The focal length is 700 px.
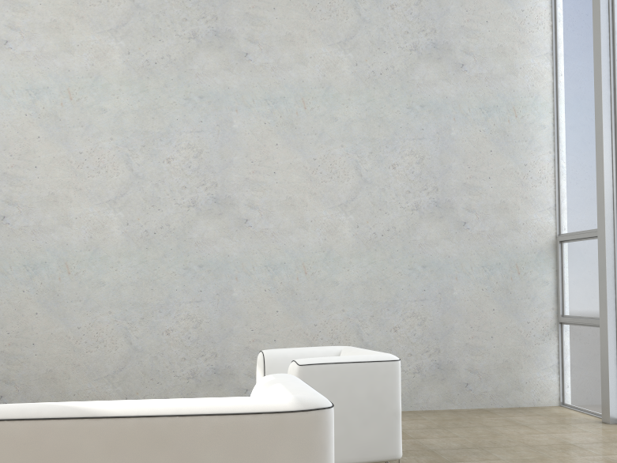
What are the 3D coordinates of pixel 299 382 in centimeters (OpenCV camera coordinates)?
(-4, 64, 294)

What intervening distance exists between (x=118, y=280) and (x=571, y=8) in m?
4.83

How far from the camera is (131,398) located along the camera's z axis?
19.5 feet

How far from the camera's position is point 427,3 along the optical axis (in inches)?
264

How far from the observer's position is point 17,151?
594cm

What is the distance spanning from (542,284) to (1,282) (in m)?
4.87

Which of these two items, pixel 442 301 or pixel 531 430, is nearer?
pixel 531 430

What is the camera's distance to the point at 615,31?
5954 mm

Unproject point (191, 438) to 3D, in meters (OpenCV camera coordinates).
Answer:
(-0.40, 0.71, 2.38)

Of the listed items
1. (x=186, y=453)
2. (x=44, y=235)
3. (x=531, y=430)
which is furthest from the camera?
(x=44, y=235)

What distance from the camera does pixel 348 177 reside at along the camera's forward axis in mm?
6424

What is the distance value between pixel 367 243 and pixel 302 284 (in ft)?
2.31

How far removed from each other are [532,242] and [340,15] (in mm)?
2787

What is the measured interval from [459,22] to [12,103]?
4119 mm

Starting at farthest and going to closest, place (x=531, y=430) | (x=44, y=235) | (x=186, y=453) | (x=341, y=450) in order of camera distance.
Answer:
(x=44, y=235) > (x=531, y=430) > (x=341, y=450) > (x=186, y=453)

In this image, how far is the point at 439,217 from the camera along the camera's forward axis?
21.5 feet

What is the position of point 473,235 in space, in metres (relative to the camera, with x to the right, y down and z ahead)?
(1.55, 0.04, 6.59)

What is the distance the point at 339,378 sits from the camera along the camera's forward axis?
4.04m

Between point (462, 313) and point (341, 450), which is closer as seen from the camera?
point (341, 450)

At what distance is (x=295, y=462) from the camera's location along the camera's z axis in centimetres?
244

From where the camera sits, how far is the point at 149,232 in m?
6.08

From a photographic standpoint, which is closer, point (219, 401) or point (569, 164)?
point (219, 401)

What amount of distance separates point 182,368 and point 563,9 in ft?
16.0
